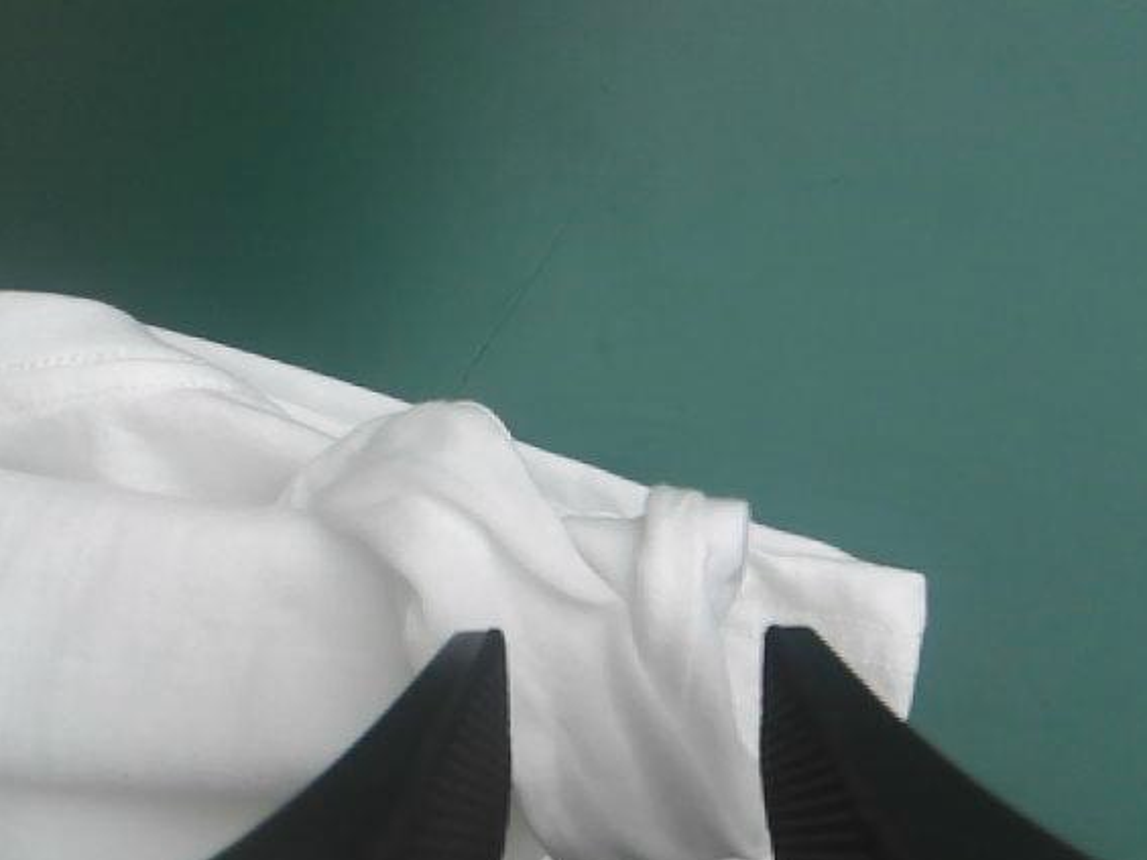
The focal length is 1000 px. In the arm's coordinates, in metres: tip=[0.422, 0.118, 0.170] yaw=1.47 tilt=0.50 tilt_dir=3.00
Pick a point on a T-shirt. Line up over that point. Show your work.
T-shirt: pixel (202, 482)
Going straight down, the gripper lands at: (621, 688)
Error right in the picture ≈ -0.075 m
Error up in the picture ≈ 0.031 m
Picture right, in the arm's axes = (cos(yaw), sin(yaw)) = (cos(1.47), sin(1.47)) = (0.101, 0.995)
Picture up, in the arm's axes = (-sin(yaw), cos(yaw)) = (-0.995, 0.101)
Move = error right * picture right + error up * picture up = -0.075 * (0.101, 0.995) + 0.031 * (-0.995, 0.101) = (-0.038, -0.071) m
Target = tip + move = (0.422, 0.118) + (-0.038, -0.071) = (0.384, 0.047) m
Distance to move = sqrt((-0.038)^2 + (-0.071)^2) = 0.081 m
Lined up to begin with (within 0.02 m)? 0.081 >= 0.02, so no
